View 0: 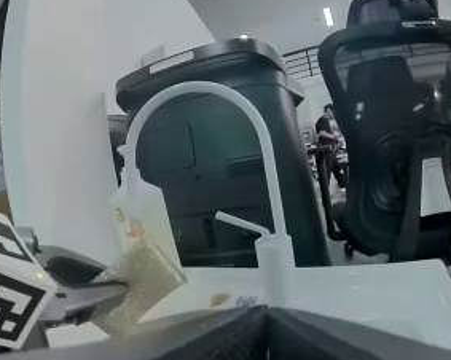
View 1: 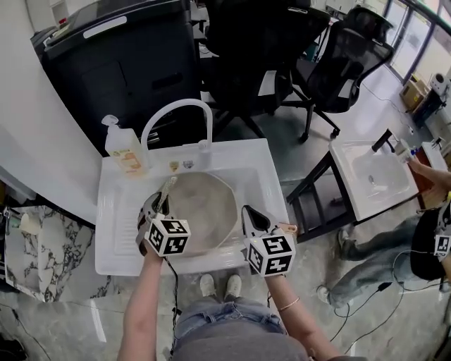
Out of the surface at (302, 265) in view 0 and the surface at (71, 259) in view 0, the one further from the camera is the surface at (302, 265) in view 0.
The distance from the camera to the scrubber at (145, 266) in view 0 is 11.0 in.
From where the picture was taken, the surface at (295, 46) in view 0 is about 192.9 in away.
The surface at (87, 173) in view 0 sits 23.8 in from the camera.
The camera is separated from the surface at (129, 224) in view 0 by 17.5 in.
